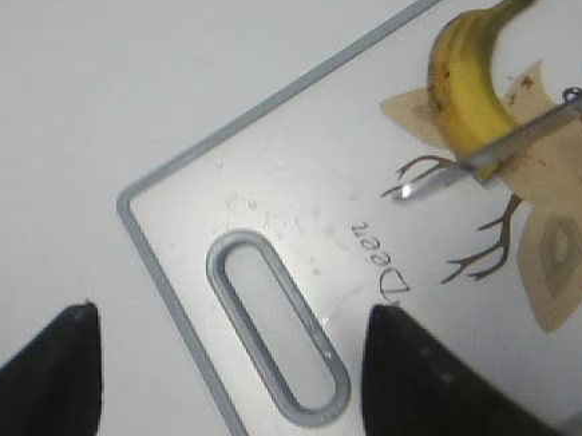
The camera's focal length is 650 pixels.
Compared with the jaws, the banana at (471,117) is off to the right.
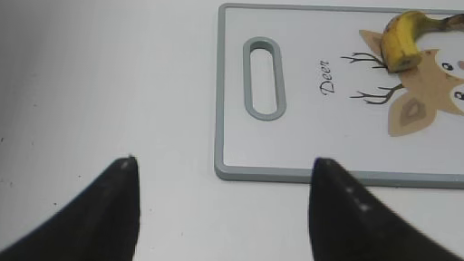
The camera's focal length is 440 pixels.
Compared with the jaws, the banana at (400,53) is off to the right.
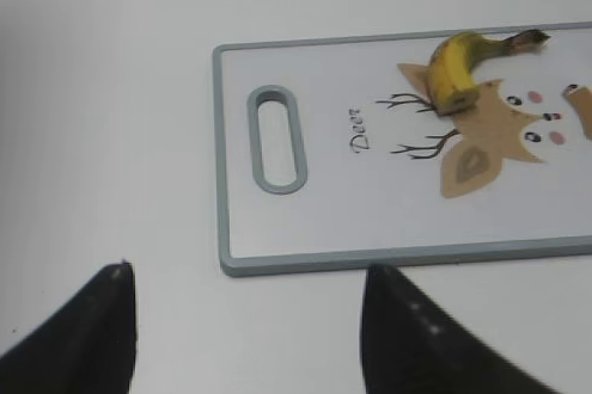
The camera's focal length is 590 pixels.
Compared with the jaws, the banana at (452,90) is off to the right.
